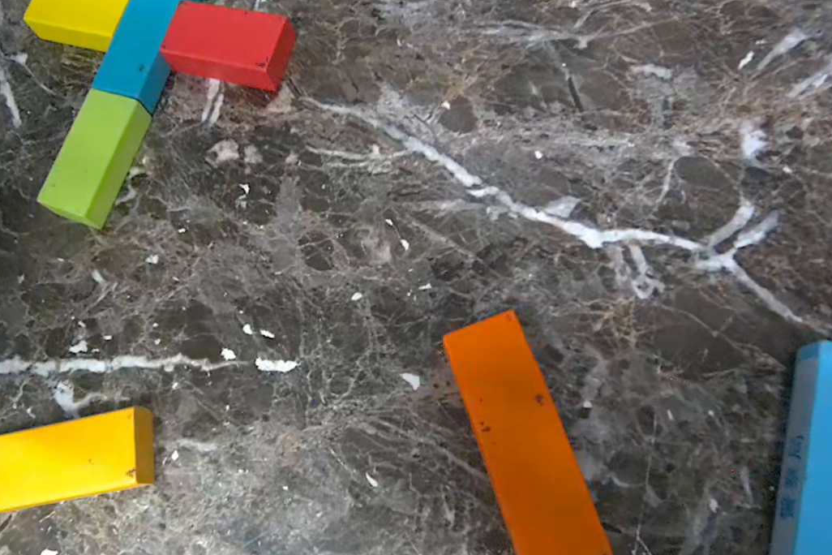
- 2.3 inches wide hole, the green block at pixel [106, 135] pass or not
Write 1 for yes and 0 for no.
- 1
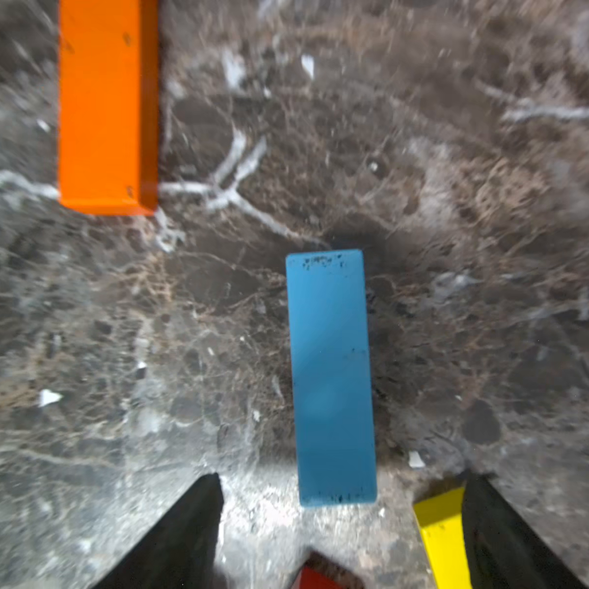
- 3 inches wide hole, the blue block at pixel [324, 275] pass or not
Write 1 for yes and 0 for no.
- 1
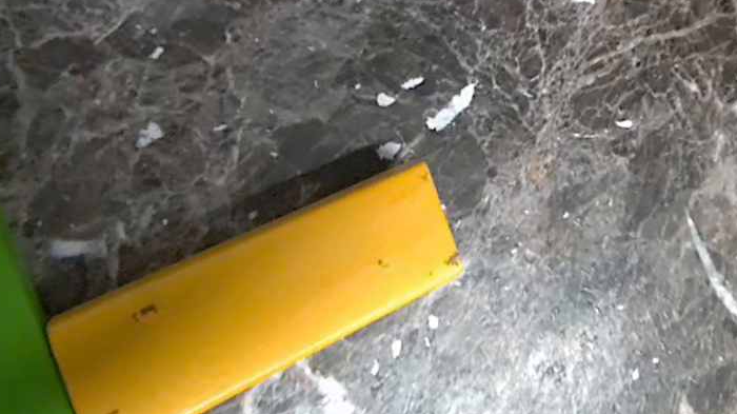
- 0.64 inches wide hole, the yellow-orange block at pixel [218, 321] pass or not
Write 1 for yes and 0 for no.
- 0
